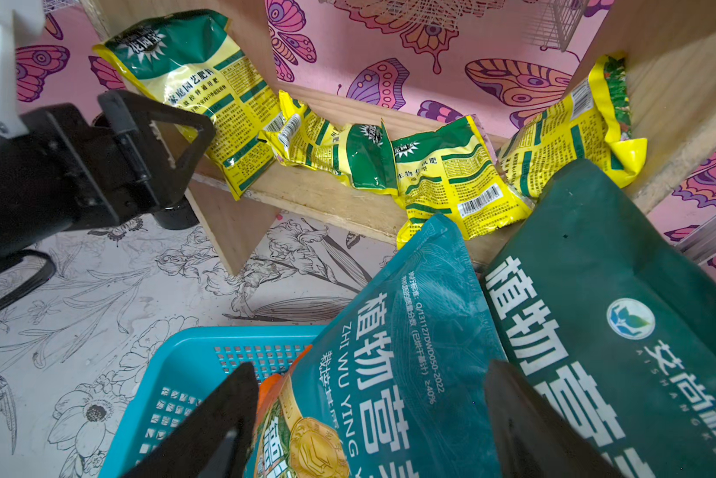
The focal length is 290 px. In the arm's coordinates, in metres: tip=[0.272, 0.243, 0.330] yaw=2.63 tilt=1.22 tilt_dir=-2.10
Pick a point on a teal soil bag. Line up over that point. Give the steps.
Teal soil bag: pixel (375, 408)
Spot straight below the gripper: (365, 439)
Error right in the picture ≈ 0.005 m
Error up in the picture ≈ 0.014 m
Picture right, in the arm's axes = (cos(yaw), sin(yaw)) = (cos(2.63), sin(2.63)) = (-0.872, 0.490)
Picture up, in the arm's axes = (-sin(yaw), cos(yaw)) = (-0.490, -0.872)
Move = error right · picture right + error up · picture up = 0.005 · (-0.872, 0.490) + 0.014 · (-0.490, -0.872) = (-0.011, -0.010) m
Goal = tip + move = (0.272, 0.243) + (-0.011, -0.010) = (0.261, 0.233) m
Length of the move = √((-0.011)² + (-0.010)²) = 0.015 m
Lined up to begin with (within 0.02 m)? 0.015 < 0.02, so yes
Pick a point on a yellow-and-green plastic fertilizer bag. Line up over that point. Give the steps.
Yellow-and-green plastic fertilizer bag: pixel (178, 56)
Spot straight below the gripper: (365, 439)
Error right in the picture ≈ -0.164 m
Error up in the picture ≈ 0.217 m
Picture right, in the arm's axes = (cos(yaw), sin(yaw)) = (cos(2.63), sin(2.63)) = (-0.872, 0.490)
Picture up, in the arm's axes = (-sin(yaw), cos(yaw)) = (-0.490, -0.872)
Move = error right · picture right + error up · picture up = -0.164 · (-0.872, 0.490) + 0.217 · (-0.490, -0.872) = (0.037, -0.270) m
Goal = tip + move = (0.272, 0.243) + (0.037, -0.270) = (0.309, -0.027) m
Length of the move = √(0.037² + (-0.270)²) = 0.273 m
Lined up to begin with (within 0.02 m)? 0.273 ≥ 0.02, so no
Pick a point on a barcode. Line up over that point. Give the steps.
Barcode: pixel (493, 193)
Spot straight below the gripper: (365, 439)
Error right in the picture ≈ 0.101 m
Error up in the picture ≈ 0.154 m
Picture right, in the arm's axes = (cos(yaw), sin(yaw)) = (cos(2.63), sin(2.63)) = (-0.872, 0.490)
Picture up, in the arm's axes = (-sin(yaw), cos(yaw)) = (-0.490, -0.872)
Move = error right · picture right + error up · picture up = 0.101 · (-0.872, 0.490) + 0.154 · (-0.490, -0.872) = (-0.164, -0.085) m
Goal = tip + move = (0.272, 0.243) + (-0.164, -0.085) = (0.108, 0.158) m
Length of the move = √((-0.164)² + (-0.085)²) = 0.185 m
Lined up to begin with (within 0.02 m)? 0.185 ≥ 0.02, so no
